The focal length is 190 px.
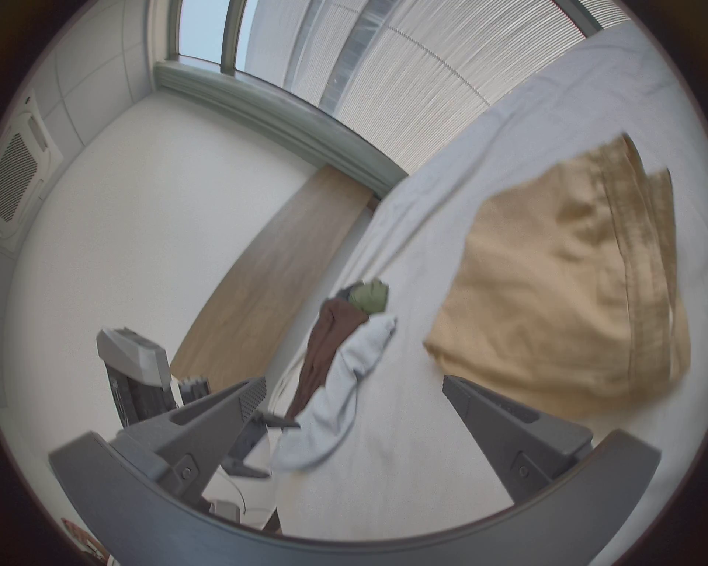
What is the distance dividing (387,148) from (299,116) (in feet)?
1.87

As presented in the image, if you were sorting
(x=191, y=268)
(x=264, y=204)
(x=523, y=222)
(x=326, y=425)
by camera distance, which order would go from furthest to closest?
(x=264, y=204)
(x=191, y=268)
(x=326, y=425)
(x=523, y=222)

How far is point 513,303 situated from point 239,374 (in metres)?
0.95

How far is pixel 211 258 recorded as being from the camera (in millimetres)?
822

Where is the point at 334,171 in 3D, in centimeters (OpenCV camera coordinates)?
(-12.5, -75.7, 118.0)

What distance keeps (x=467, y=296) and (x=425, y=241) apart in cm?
25.4

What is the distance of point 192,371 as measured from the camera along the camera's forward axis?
0.64 meters

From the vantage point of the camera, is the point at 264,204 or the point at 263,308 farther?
the point at 264,204

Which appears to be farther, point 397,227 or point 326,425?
point 397,227

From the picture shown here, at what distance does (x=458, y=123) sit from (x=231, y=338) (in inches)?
59.72

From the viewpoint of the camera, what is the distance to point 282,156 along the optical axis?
44.87 inches

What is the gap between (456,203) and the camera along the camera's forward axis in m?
0.37

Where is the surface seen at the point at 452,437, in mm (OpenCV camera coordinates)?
(95, 148, 138)

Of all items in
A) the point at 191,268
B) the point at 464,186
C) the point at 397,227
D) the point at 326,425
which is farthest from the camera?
the point at 191,268

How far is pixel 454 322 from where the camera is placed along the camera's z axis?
0.19 m

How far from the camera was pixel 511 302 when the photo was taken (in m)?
0.12

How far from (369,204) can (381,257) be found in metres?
0.80

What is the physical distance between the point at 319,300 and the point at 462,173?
798mm

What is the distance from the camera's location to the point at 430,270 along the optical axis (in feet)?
1.11

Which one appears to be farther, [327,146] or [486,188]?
[327,146]

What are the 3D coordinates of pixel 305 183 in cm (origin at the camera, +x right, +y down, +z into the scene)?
(-29.4, -61.8, 108.1)

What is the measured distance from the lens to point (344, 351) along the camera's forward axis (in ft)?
1.14

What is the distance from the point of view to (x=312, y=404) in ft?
1.12
